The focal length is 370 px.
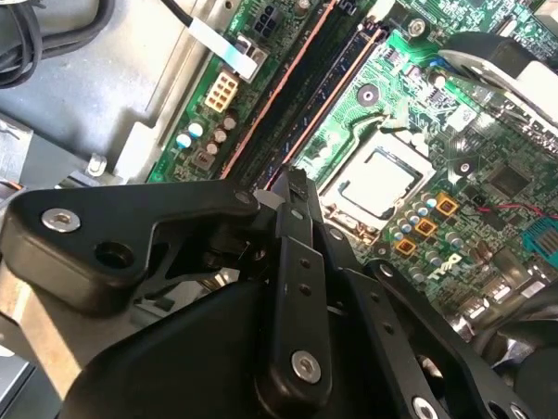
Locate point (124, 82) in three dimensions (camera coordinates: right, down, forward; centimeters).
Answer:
(-9.1, -7.5, 21.5)

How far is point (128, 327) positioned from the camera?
0.069 metres

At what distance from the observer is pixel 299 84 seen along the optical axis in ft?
0.633

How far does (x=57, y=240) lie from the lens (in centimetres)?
6.5

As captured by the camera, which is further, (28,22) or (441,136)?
(441,136)

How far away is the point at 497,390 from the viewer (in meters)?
0.083

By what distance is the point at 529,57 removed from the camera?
12.5cm

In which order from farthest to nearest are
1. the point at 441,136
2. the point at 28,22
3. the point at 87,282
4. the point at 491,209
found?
the point at 491,209
the point at 441,136
the point at 28,22
the point at 87,282

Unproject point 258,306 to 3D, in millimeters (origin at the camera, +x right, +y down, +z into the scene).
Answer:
(-5, 22, 82)

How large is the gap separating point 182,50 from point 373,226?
156 mm

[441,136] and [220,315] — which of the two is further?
[441,136]

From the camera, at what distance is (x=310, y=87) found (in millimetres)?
192

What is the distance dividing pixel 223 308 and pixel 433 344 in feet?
0.189

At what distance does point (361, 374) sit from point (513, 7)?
19.2cm

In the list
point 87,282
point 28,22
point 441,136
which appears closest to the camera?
point 87,282

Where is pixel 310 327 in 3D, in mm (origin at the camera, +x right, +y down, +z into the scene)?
(6, 23, 73)

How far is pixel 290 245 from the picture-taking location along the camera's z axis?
3.82 inches

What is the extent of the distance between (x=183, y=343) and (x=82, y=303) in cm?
2.0

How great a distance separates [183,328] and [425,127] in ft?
0.608

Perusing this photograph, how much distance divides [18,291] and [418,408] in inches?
2.97

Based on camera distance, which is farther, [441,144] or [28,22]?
[441,144]

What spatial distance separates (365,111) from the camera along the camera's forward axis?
0.666ft

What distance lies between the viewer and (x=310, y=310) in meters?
0.077
